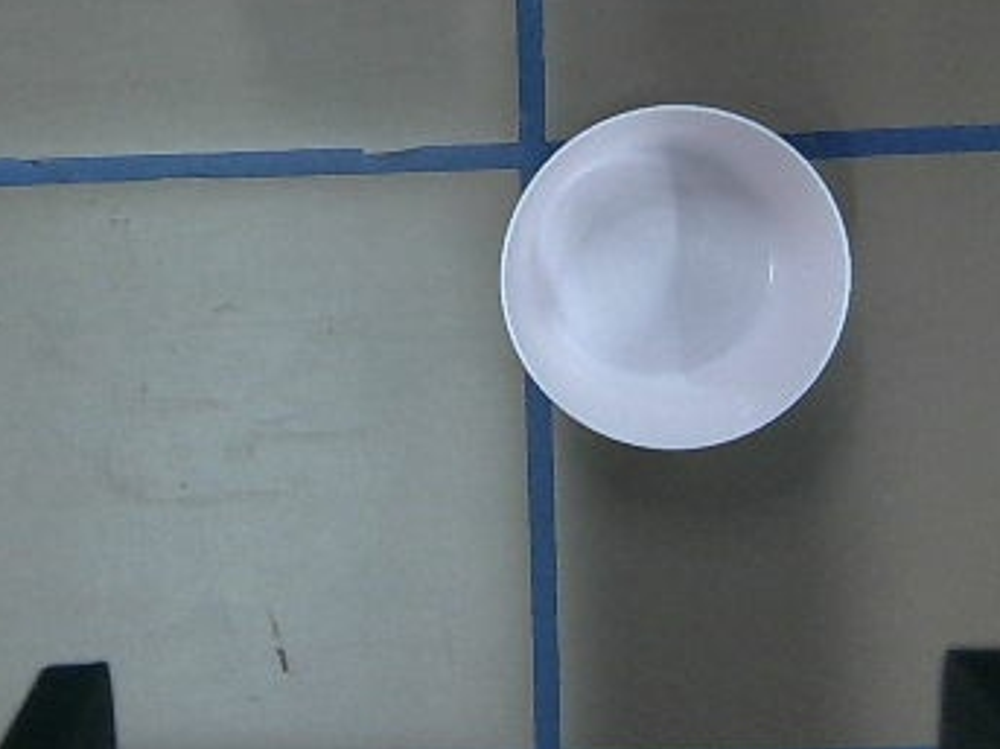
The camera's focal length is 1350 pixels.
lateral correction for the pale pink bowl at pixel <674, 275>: Right
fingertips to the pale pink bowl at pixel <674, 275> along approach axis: 0.340 m
